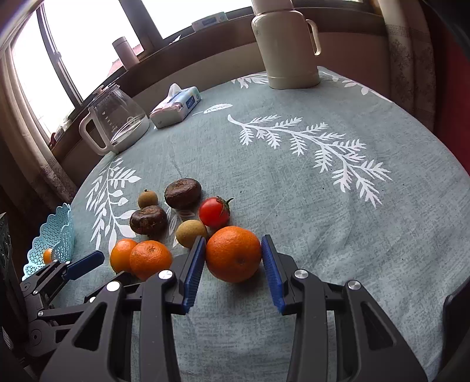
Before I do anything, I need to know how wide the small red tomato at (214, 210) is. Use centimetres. 2.8 centimetres
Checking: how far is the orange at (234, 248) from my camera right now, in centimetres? 10.8 centimetres
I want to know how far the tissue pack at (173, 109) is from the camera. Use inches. 14.7 inches
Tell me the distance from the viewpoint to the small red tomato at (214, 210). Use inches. 6.2 inches
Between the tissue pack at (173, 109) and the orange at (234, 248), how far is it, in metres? 0.379 metres
